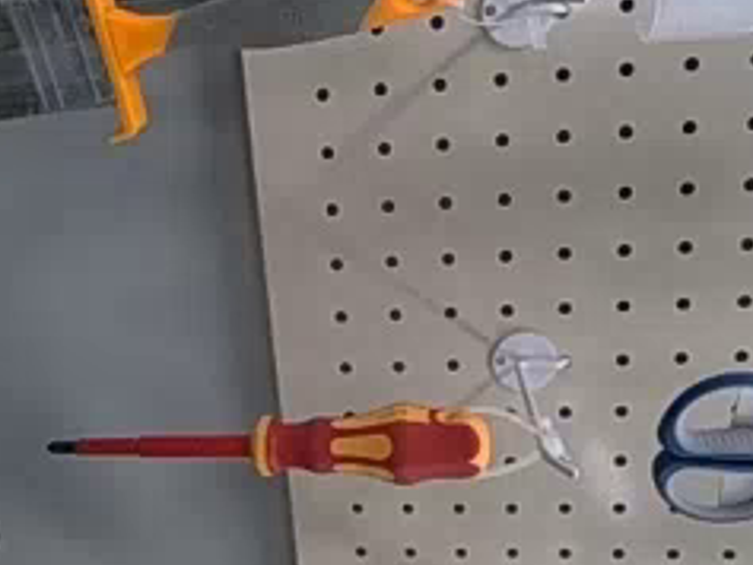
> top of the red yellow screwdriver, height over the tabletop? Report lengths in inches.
4.9 inches
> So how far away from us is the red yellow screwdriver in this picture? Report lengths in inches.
11.0 inches
